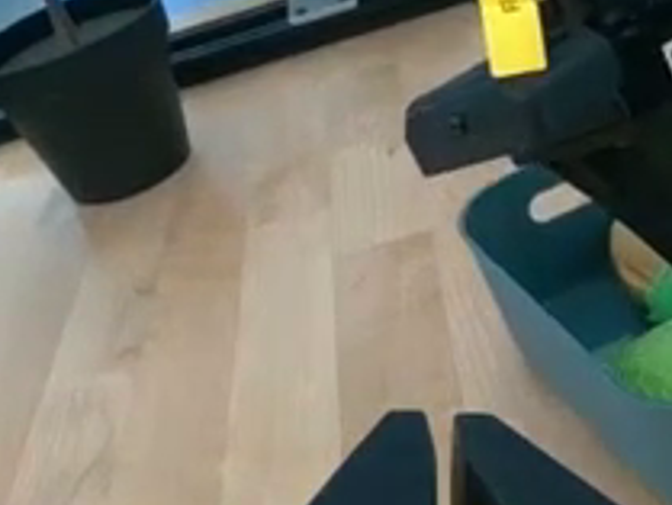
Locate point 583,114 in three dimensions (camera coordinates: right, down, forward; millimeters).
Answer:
(63, -35, 263)

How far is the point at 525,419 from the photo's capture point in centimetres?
37.0

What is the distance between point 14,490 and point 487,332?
0.205m

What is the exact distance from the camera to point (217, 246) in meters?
0.550

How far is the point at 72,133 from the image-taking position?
607 millimetres

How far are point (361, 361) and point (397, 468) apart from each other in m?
0.339

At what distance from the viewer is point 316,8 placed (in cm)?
76.0

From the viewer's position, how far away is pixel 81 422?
1.489 feet

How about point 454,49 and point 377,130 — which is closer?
point 377,130

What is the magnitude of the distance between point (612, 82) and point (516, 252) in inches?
5.39

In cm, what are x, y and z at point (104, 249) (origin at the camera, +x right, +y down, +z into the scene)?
(-13.0, -0.1, 59.0)

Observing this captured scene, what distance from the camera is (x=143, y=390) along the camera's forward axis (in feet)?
1.513

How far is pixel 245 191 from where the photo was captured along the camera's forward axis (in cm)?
59.4

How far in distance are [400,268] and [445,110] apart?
0.205 m

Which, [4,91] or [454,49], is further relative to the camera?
[454,49]

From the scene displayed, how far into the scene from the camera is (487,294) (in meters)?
0.440

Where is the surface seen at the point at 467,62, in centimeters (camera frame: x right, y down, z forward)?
(8.2, -11.7, 64.9)

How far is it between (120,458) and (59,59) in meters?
0.254

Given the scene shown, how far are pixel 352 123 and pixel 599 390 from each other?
0.350 meters

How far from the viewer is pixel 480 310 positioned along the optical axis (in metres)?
0.432
